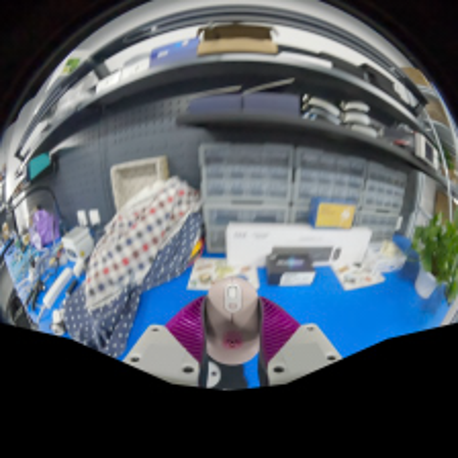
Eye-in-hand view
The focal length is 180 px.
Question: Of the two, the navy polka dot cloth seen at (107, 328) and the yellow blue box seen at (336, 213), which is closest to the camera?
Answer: the navy polka dot cloth

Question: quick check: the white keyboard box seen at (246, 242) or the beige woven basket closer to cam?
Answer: the white keyboard box

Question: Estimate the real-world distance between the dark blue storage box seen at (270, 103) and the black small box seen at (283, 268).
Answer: 18.2 in

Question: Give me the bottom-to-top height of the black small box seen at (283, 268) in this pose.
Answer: 2.2 in

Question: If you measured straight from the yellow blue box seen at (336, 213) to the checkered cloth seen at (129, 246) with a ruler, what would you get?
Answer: 24.2 in

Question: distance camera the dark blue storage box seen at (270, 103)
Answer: 14.5 in

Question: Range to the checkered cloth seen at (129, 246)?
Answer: 17.0 in

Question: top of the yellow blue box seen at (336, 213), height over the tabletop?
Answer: 9.2 in

